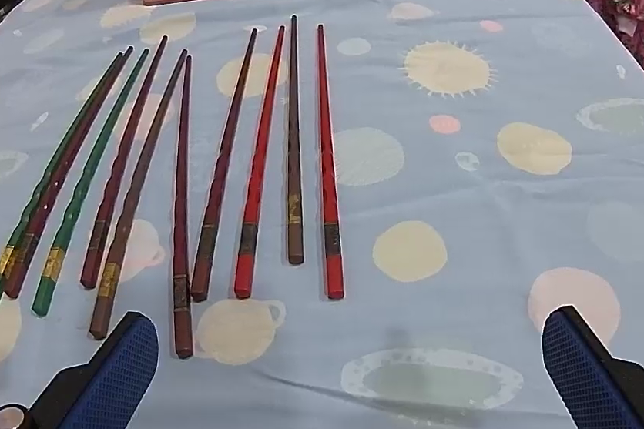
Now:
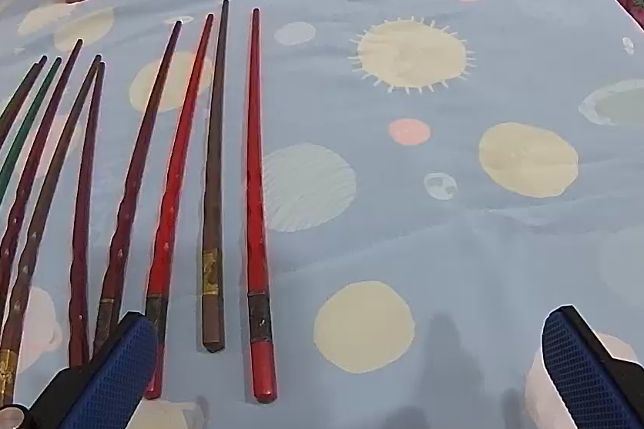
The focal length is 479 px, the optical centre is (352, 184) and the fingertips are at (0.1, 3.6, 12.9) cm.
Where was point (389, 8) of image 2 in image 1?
[430, 33]
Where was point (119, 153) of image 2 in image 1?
[211, 125]
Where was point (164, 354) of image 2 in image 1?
[254, 266]
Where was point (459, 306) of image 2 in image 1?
[480, 244]
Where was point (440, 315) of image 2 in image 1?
[465, 249]
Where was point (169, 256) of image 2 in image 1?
[259, 199]
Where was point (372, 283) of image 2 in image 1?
[416, 222]
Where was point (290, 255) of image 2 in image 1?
[355, 202]
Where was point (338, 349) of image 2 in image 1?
[391, 265]
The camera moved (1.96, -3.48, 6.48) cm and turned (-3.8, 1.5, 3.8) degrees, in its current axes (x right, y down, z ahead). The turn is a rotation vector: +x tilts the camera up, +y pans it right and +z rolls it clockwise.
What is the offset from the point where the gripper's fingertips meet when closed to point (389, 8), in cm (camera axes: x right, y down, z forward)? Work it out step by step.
Match in image 1: (430, 33)
Lens distortion: too large to triangulate
Depth ≈ 29.1 cm
Right of the camera ≈ 2.4 cm
Down from the camera ≈ -11.2 cm
From the fingertips = (right, down, depth) - fingertips = (2.4, -11.2, 29.1) - (0.1, 3.6, 12.9) = (2.3, -14.8, 16.2) cm
Between the fingers? no
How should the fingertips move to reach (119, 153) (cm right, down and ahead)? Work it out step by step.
Match in image 1: (211, 125)
Lens distortion: too large to triangulate
Depth ≈ 22.4 cm
Right of the camera ≈ -11.9 cm
Down from the camera ≈ -1.6 cm
From the fingertips = (right, down, depth) - fingertips = (-11.9, -1.6, 22.4) - (0.1, 3.6, 12.9) = (-12.0, -5.2, 9.5) cm
Between the fingers? no
